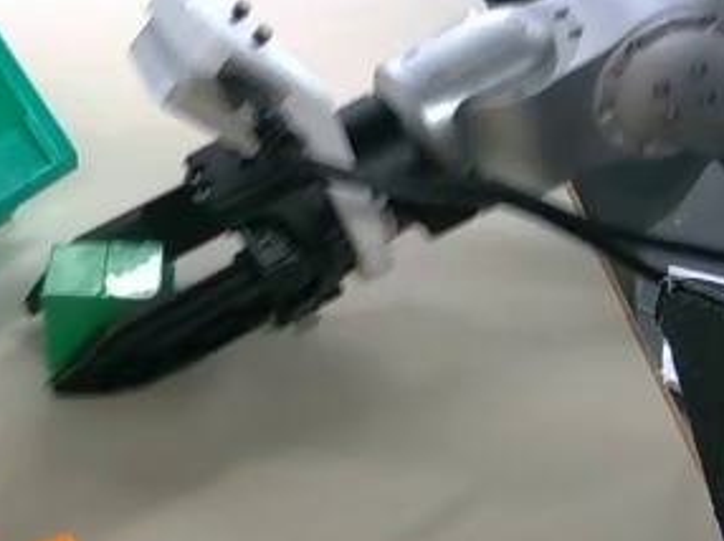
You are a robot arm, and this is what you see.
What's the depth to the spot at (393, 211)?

0.338 m

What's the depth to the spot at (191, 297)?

0.318 m

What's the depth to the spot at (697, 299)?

0.099 m

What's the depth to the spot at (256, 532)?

0.272 m

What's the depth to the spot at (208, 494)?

0.282 m

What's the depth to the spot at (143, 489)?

0.281 m

